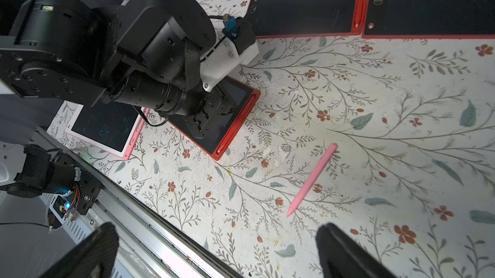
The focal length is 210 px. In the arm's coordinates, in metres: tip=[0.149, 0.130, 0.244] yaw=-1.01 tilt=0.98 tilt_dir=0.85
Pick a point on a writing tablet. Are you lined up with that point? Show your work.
Writing tablet: pixel (312, 5)
Spot straight below the gripper: (288, 229)
Gap right in the picture ≈ 0.096 m
Gap up in the picture ≈ 0.358 m
Picture right, in the arm's axes = (cos(yaw), sin(yaw)) = (cos(-1.01), sin(-1.01)) = (0.532, -0.847)
Picture up, in the arm's axes = (-sin(yaw), cos(yaw)) = (0.847, 0.532)
Move = gap right × picture right + gap up × picture up = 0.096 × (0.532, -0.847) + 0.358 × (0.847, 0.532) = (0.354, 0.109) m
Target = tip + move = (0.149, 0.130) + (0.354, 0.109) = (0.503, 0.239) m
Distance to move = √(0.354² + 0.109²) = 0.370 m
Lined up (within 0.02 m)? 0.370 ≥ 0.02, so no
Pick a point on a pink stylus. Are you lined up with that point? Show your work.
Pink stylus: pixel (332, 148)
Spot straight below the gripper: (288, 229)
Gap right in the picture ≈ 0.076 m
Gap up in the picture ≈ 0.099 m
Picture right, in the arm's axes = (cos(yaw), sin(yaw)) = (cos(-1.01), sin(-1.01)) = (0.532, -0.847)
Picture up, in the arm's axes = (-sin(yaw), cos(yaw)) = (0.847, 0.532)
Move = gap right × picture right + gap up × picture up = 0.076 × (0.532, -0.847) + 0.099 × (0.847, 0.532) = (0.124, -0.012) m
Target = tip + move = (0.149, 0.130) + (0.124, -0.012) = (0.273, 0.118) m
Distance to move = √(0.124² + (-0.012)²) = 0.125 m
Lined up (within 0.02 m)? 0.125 ≥ 0.02, so no
